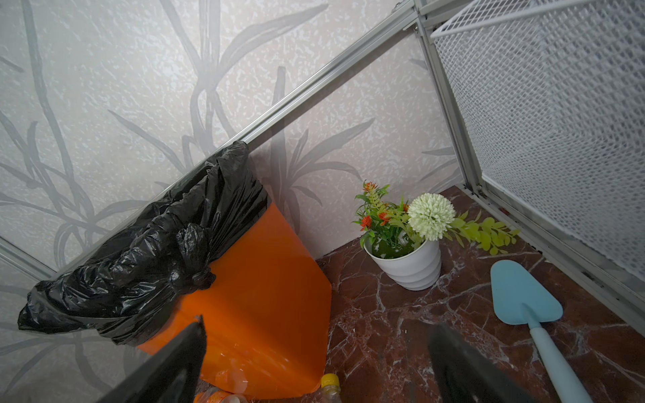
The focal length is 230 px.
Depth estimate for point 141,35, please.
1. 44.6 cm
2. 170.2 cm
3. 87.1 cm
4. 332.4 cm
1
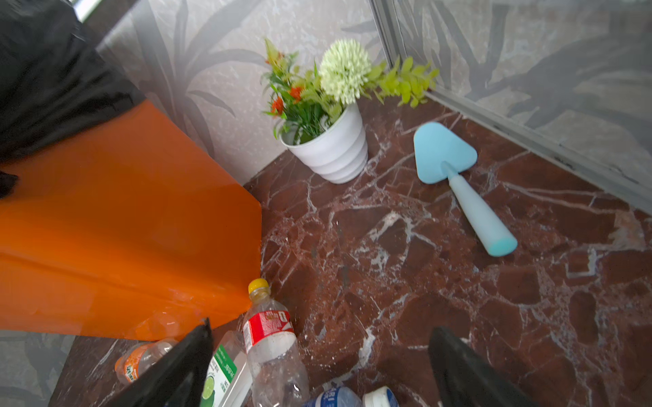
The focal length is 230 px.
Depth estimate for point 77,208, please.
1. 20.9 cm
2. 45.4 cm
1
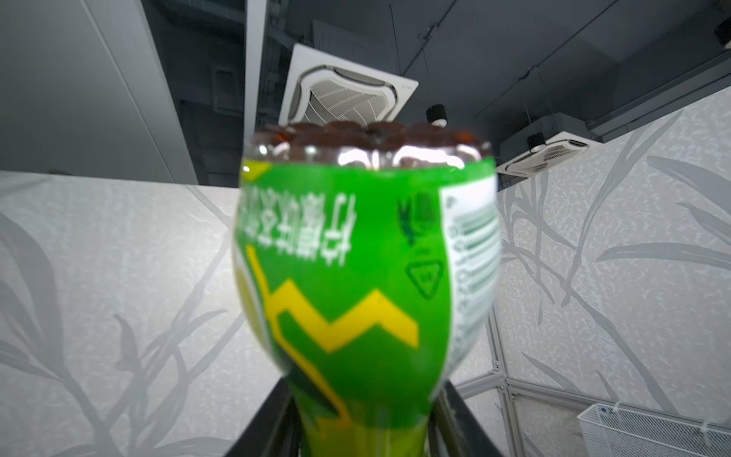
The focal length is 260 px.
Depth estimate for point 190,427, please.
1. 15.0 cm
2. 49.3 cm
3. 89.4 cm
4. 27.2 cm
2
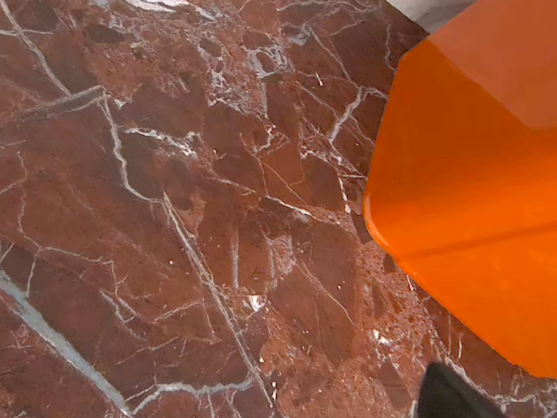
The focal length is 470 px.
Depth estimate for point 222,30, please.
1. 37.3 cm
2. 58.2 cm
1
